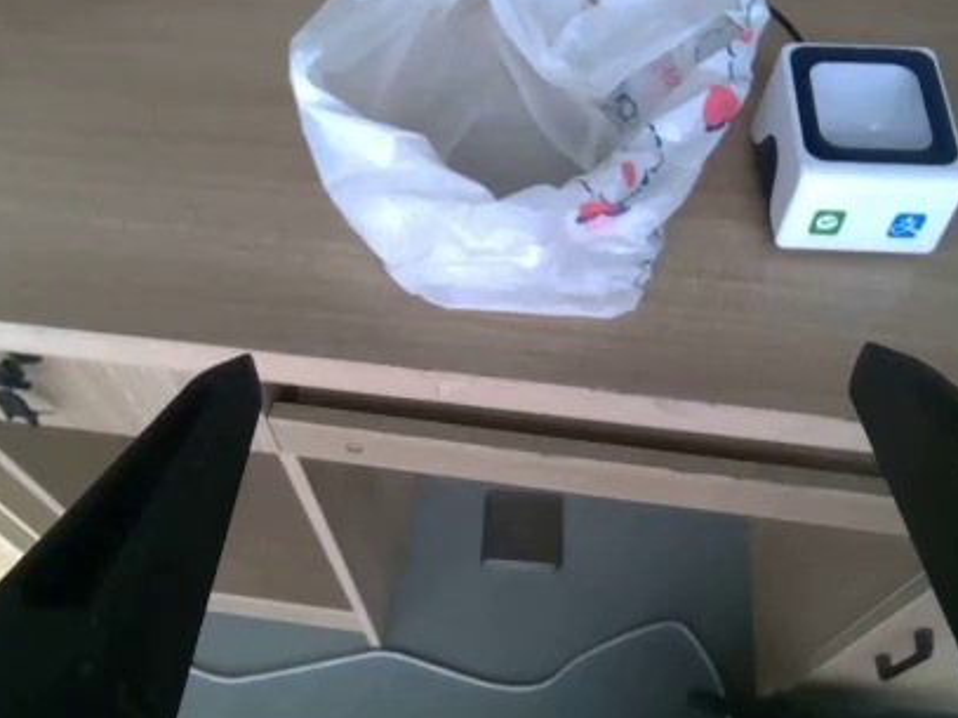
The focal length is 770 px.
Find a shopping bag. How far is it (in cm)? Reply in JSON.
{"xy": [516, 137], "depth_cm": 50.6}
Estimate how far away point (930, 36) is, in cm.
59.1
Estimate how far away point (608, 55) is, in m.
0.528
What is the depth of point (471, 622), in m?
1.065
